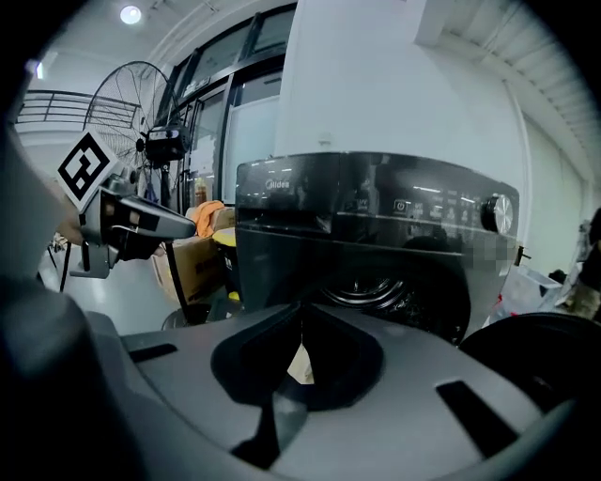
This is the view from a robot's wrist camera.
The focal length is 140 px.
the surface at (246, 134) distance from lens: 136 cm
camera-nearest of the surface at (219, 190) and the surface at (229, 276): The surface at (229, 276)
lens-to-surface at (274, 130) distance: 126 cm
the surface at (256, 198) camera depth: 26 cm
the surface at (208, 140) depth from viewpoint: 149 cm
camera depth of the surface at (342, 164): 19 cm
